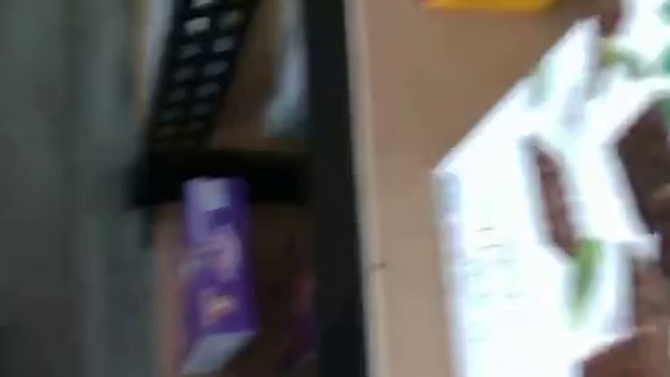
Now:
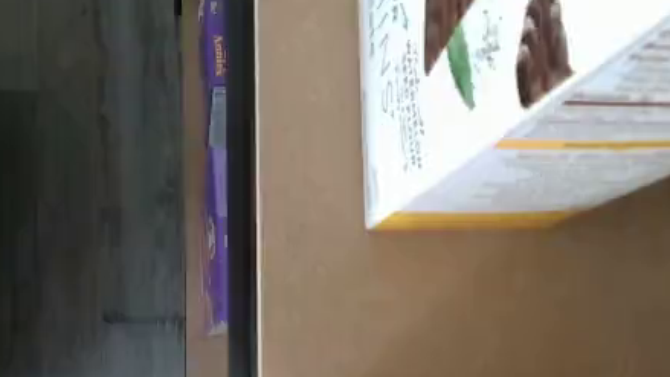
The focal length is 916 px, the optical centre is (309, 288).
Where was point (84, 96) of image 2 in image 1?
[54, 329]
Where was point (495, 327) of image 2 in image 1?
out of view
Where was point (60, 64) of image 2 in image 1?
[31, 299]
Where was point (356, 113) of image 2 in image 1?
out of view
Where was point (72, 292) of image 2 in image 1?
out of view
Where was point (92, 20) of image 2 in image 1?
[62, 257]
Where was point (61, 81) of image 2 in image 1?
[32, 315]
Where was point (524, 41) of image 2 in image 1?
out of view
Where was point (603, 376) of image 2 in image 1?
out of view
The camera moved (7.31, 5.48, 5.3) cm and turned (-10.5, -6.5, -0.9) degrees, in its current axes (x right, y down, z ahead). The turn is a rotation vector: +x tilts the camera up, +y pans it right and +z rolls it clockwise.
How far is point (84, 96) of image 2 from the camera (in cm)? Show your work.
Same point in image 1: (54, 329)
Lens distortion: small
Without the rotation = (54, 329) rotated by (10.5, 6.5, 0.9) degrees = (162, 158)
Shift in x = 162 - 84 = 78 px
Pixels from centre = 162 - 309 = -147 px
Depth = (focal length * move right - pixels from centre * move ahead) / shift = (916 * 7.31 - (-147) * 5.3) / 78 = (6695.96 - (-779.1)) / 78 = 7475.06 / 78 = 95.8 cm
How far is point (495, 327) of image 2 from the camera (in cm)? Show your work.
Same point in image 1: out of view, so can't triangulate
Estimated depth: about 25.2 cm
